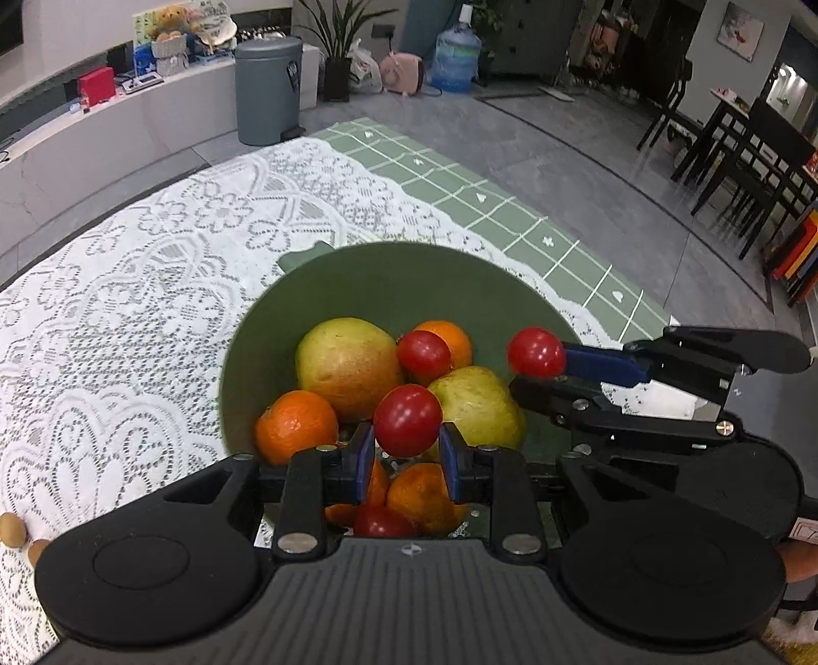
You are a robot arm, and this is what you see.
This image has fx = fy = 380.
From the camera's view, which side of the orange at pixel 302,421 should I push, left or right, to slide it toward the yellow-green fruit at pixel 475,400?
[a] left [b] right
-> a
If each half of the frame held a separate inventory, which half's inventory, left or right, would be missing the grey bin at pixel 268,65?
[a] left [b] right
-> b
A person facing the same way as the camera: which side of the orange at pixel 302,421 is the yellow-green fruit at pixel 475,400 on for them, right or left?
[a] right [b] left
-> a
